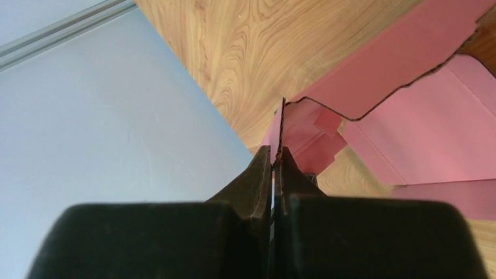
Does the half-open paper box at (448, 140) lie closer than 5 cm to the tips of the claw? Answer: no
